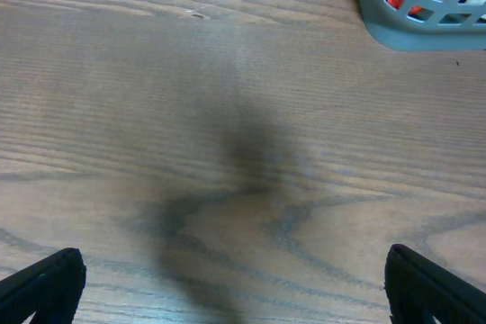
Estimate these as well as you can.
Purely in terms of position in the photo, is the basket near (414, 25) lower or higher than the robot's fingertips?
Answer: higher
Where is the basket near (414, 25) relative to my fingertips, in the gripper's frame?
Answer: right: 18.0 centimeters; up: 6.8 centimeters; forward: 23.0 centimeters
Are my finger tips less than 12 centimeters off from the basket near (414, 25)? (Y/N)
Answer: N
